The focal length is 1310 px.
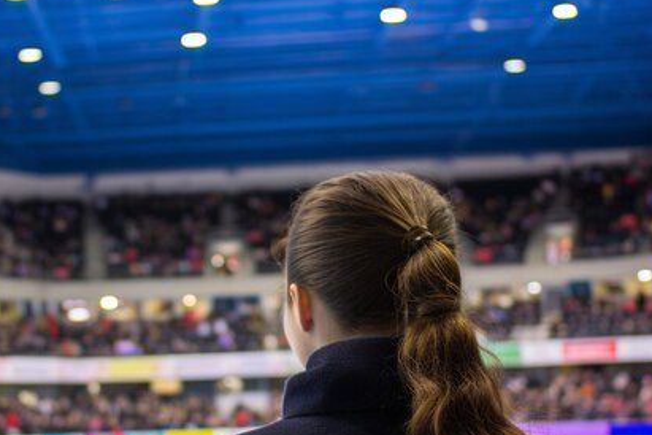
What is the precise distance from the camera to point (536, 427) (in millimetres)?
2065

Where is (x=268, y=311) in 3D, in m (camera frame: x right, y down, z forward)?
(-2.03, 3.36, 46.51)

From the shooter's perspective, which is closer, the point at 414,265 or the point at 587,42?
the point at 414,265

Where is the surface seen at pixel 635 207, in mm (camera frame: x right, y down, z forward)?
(10613, -348, 45274)

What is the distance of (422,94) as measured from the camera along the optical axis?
37.5 m

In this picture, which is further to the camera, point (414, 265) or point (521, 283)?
point (521, 283)

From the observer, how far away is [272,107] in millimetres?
38459

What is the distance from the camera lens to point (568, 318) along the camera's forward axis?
140 feet

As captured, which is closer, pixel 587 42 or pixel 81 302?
pixel 587 42

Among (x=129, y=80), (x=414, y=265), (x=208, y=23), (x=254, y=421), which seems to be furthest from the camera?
(x=254, y=421)

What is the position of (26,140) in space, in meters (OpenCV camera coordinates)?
(-9.58, -2.46, 41.69)

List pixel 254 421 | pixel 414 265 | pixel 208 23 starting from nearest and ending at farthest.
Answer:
1. pixel 414 265
2. pixel 208 23
3. pixel 254 421

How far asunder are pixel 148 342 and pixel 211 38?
15.8 m

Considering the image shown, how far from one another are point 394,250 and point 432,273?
69mm

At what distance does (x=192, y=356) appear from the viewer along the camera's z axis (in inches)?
1683

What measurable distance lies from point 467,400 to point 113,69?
31.9 m

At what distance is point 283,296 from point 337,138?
42342 millimetres

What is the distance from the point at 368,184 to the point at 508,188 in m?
46.4

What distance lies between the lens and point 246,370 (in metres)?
42.4

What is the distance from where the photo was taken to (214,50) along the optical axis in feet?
102

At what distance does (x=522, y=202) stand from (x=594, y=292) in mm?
4612

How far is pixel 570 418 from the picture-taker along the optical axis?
39.0 m

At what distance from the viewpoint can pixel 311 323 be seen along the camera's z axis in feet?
6.25
